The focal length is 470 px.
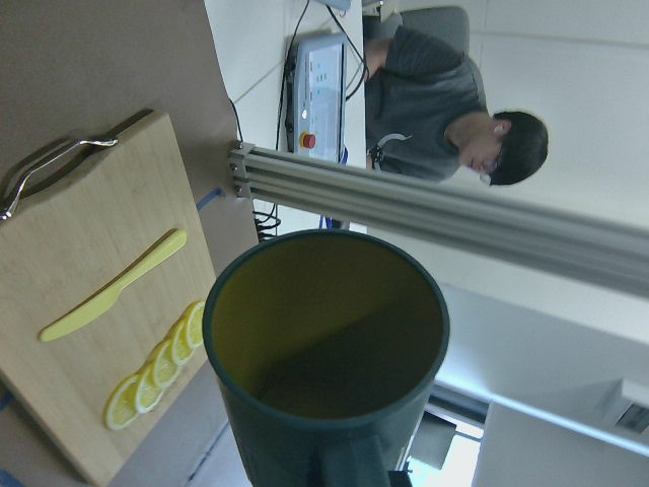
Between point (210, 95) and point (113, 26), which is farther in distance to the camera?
point (210, 95)

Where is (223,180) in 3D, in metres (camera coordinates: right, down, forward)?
(-0.132, -0.086, 0.616)

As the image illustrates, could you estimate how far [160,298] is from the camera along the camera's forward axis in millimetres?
585

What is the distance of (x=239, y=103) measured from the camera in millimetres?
759

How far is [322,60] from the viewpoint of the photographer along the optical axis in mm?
884

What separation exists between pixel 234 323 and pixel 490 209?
1.257 feet

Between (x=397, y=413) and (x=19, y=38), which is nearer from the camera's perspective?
(x=397, y=413)

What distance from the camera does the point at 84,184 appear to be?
411 mm

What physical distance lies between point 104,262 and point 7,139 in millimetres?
154

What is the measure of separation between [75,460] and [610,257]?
628 mm

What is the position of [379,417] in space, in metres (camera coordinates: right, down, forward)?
(0.013, 0.041, 0.114)

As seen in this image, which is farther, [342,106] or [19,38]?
[342,106]

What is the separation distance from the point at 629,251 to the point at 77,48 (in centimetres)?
50.6

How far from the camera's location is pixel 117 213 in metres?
0.459

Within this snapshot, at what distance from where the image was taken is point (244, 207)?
0.694m

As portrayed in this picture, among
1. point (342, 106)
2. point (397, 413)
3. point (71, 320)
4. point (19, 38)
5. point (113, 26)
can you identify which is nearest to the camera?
point (397, 413)

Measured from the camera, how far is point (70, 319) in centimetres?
46.2

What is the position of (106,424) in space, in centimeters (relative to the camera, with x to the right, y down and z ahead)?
(-27.2, 22.3, 58.8)

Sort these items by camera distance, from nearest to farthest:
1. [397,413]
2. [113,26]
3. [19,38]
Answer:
[397,413] → [19,38] → [113,26]

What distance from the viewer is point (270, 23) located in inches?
29.50

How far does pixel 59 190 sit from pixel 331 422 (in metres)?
0.370

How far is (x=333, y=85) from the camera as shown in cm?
95.4

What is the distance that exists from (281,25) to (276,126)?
175 mm
